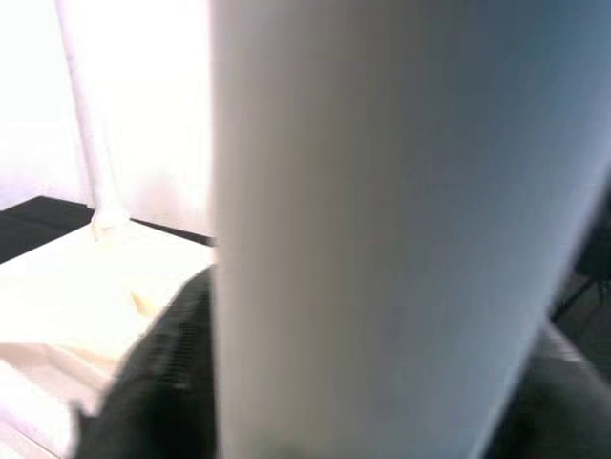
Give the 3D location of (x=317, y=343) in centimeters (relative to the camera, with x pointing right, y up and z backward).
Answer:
(0.2, -1.8, -5.9)

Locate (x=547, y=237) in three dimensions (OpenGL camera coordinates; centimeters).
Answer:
(3.3, -0.2, -5.2)

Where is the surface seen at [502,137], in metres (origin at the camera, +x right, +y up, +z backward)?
(0.023, 0.010, -0.046)

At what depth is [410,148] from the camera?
0.047 meters

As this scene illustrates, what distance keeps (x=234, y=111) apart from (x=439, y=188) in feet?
0.096

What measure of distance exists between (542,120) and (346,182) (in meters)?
0.025

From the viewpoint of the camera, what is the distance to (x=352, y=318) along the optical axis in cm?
5.6

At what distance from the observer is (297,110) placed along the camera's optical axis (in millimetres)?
48

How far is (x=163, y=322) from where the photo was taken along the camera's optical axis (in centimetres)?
7.2

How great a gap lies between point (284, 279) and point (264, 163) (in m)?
0.017

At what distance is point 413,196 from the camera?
48 mm

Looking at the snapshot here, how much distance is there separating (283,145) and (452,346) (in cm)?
3.8

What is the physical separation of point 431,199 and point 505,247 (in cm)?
1.2

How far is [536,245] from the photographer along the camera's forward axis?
5.2cm

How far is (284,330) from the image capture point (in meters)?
0.060

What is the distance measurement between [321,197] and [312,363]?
0.027 m

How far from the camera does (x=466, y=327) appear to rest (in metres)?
0.055

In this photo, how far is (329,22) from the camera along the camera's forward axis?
4.5cm
